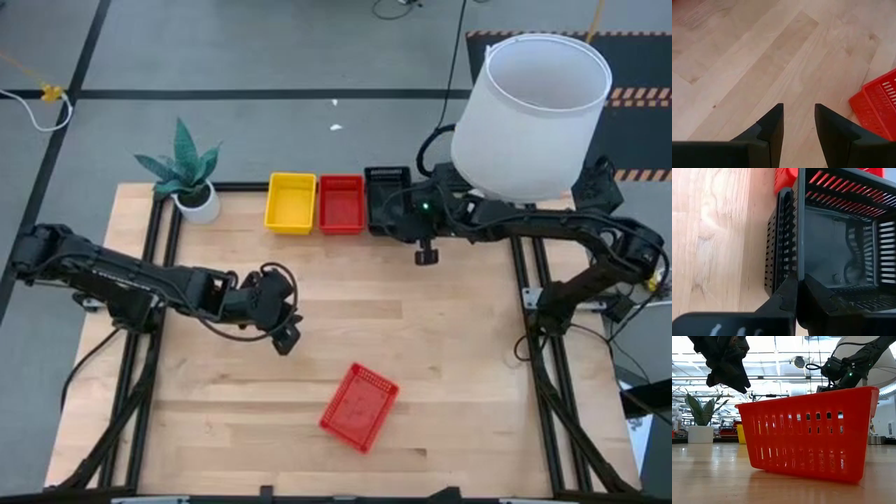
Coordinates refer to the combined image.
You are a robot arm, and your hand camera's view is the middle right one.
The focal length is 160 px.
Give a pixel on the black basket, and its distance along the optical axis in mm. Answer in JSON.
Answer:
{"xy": [860, 237], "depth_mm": 217}

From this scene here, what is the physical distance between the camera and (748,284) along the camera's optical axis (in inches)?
6.88

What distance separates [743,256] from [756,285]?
3.6 cm

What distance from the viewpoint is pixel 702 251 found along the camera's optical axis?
6.10 inches

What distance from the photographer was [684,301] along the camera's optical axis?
14.4 centimetres

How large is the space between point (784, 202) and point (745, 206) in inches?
2.43

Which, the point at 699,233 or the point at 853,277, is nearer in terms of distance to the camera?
the point at 699,233

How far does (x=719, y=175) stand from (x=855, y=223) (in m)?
0.180

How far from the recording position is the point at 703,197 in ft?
0.525

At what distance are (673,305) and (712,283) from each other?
3.7cm

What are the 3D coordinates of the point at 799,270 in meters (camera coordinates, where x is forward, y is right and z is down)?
(0.097, 0.009, 0.011)

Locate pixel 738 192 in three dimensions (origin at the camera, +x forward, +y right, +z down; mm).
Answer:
(179, -51, -67)

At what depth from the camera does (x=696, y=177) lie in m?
0.158

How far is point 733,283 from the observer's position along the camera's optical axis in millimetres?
167

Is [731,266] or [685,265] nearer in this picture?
[685,265]

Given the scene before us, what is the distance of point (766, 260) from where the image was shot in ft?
0.589

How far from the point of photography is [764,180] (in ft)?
0.646

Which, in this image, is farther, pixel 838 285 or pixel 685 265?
pixel 838 285
